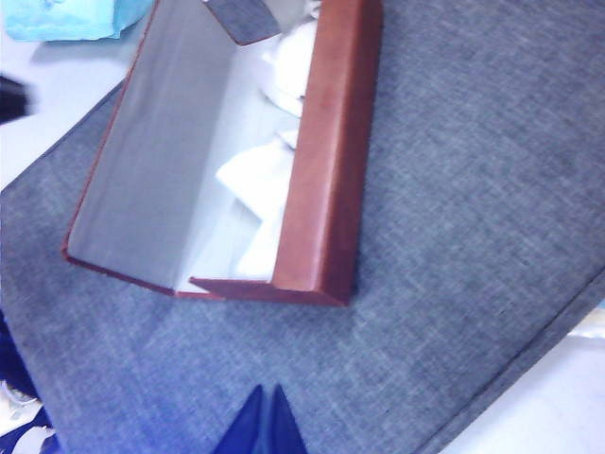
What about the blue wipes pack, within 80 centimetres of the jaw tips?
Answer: yep
